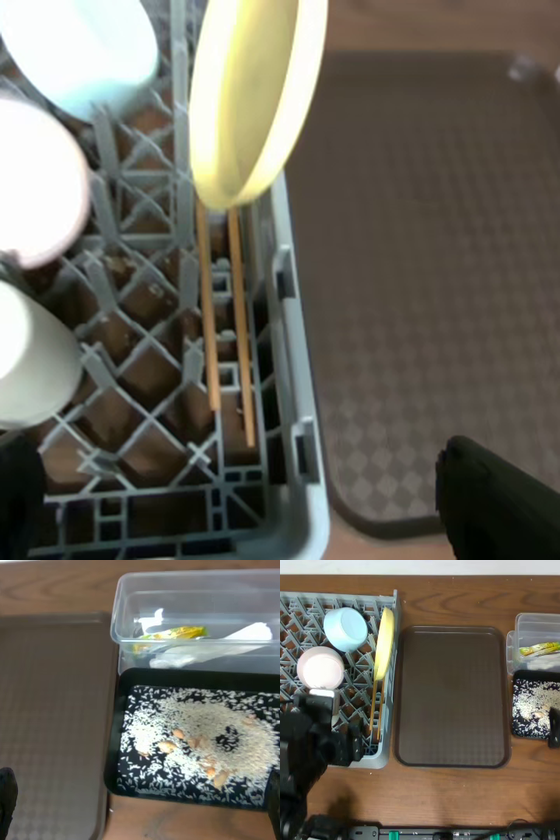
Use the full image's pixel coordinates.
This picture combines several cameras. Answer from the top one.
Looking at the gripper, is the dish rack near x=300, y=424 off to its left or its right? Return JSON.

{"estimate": "right"}

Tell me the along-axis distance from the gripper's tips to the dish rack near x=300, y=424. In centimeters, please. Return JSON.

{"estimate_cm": 12.9}

